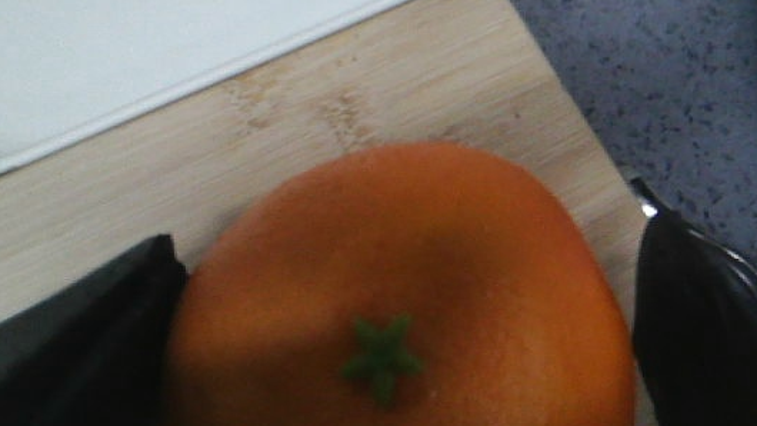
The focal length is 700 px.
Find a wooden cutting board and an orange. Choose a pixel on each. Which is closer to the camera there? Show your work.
Wooden cutting board: at (447, 65), depth ≈ 16.8 cm
Orange: at (432, 253), depth ≈ 9.6 cm
Comparison: 9.6 < 16.8
Closer to the camera: orange
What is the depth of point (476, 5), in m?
0.174
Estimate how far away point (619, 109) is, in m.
0.183
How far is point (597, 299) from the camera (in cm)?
10.1
